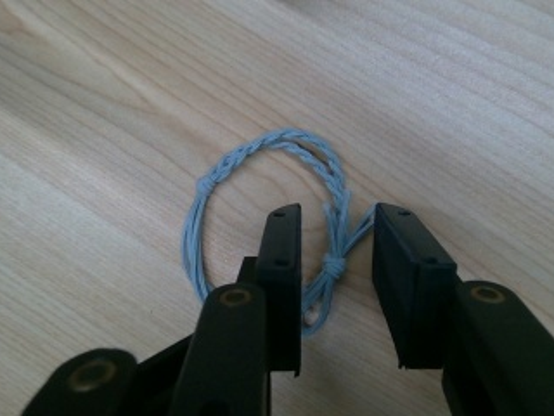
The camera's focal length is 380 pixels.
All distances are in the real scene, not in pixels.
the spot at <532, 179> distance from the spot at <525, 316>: 2.5 in
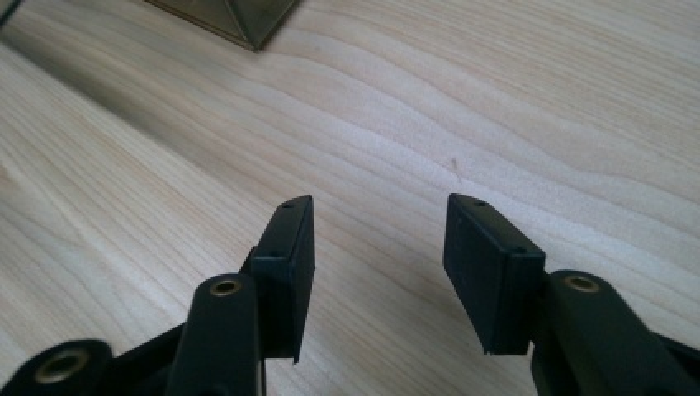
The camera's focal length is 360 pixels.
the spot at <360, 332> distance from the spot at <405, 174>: 2.3 in
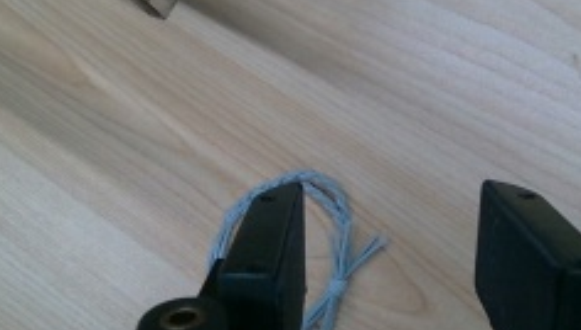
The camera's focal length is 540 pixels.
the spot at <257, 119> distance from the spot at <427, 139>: 2.5 in
